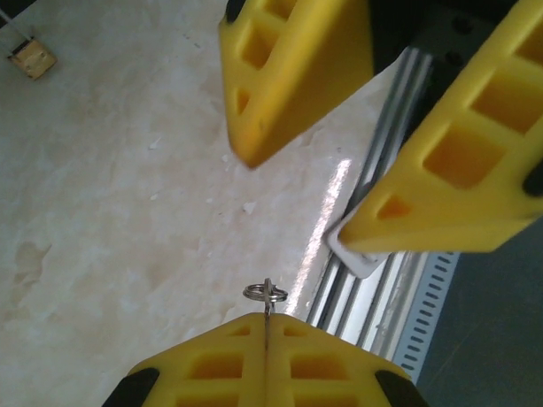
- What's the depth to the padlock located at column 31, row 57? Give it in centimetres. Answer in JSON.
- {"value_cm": 31}
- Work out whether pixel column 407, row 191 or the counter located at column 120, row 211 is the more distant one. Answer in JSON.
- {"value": "counter located at column 120, row 211"}
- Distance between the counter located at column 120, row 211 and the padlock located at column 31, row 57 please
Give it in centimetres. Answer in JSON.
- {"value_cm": 16}
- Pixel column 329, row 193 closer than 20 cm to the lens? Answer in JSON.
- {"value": false}
